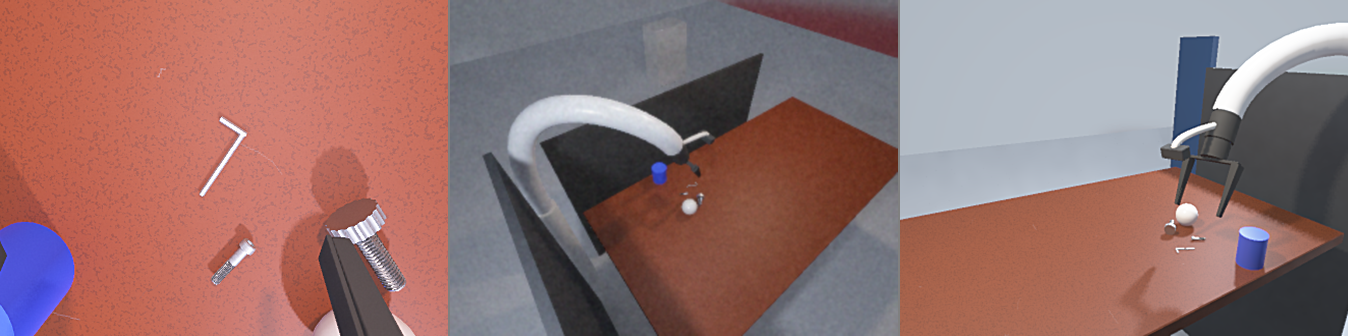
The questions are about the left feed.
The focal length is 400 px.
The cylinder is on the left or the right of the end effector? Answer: Left.
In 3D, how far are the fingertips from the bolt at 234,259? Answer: 10.9 centimetres.
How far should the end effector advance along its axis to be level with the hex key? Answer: 9.0 centimetres.
